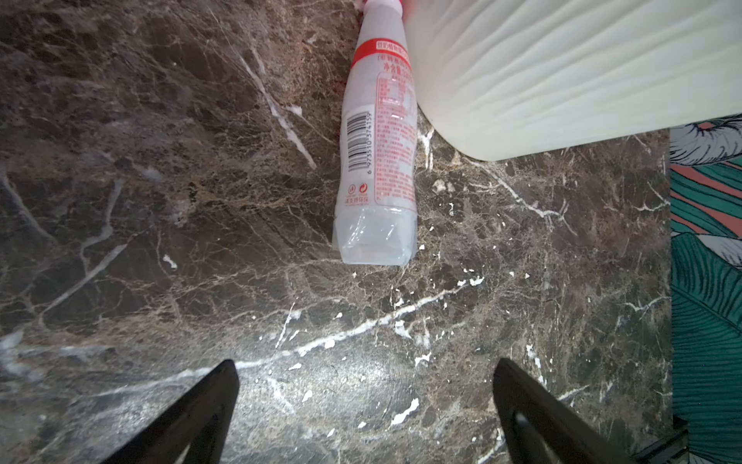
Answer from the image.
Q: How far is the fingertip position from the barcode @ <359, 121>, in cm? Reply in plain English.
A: The straight-line distance between the gripper tips and the barcode @ <359, 121> is 13.3 centimetres.
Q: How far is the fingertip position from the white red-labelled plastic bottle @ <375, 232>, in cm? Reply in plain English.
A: The straight-line distance between the gripper tips and the white red-labelled plastic bottle @ <375, 232> is 7.5 centimetres.
